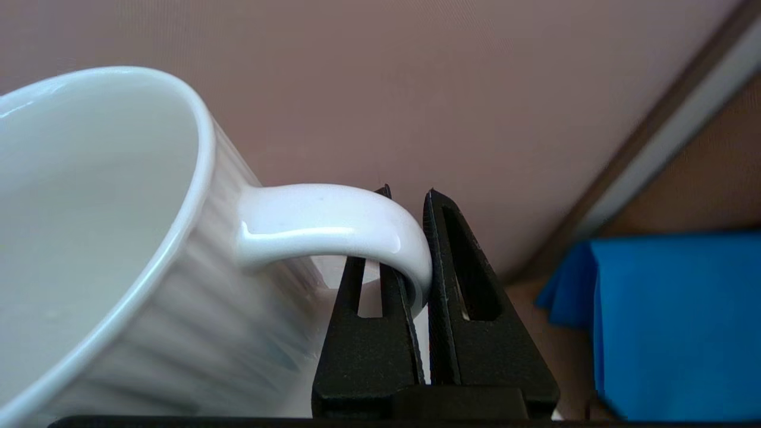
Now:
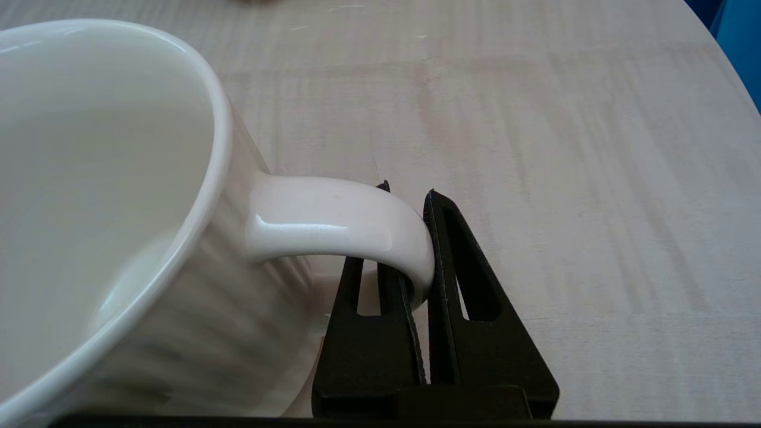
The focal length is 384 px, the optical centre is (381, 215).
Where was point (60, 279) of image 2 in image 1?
out of view
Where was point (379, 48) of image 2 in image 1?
out of view
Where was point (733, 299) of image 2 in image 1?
out of view
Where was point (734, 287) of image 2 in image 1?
out of view
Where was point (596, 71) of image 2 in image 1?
out of view
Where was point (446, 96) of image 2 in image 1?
out of view
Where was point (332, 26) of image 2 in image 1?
out of view
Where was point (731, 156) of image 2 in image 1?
out of view
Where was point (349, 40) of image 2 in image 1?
out of view
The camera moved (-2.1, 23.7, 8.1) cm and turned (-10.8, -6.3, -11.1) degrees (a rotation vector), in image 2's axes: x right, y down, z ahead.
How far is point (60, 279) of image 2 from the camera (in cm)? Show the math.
In image 1: out of view, so can't triangulate
Depth ≈ 12.2 cm
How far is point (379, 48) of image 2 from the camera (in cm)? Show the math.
In image 1: out of view, so can't triangulate
Depth ≈ 20.6 cm
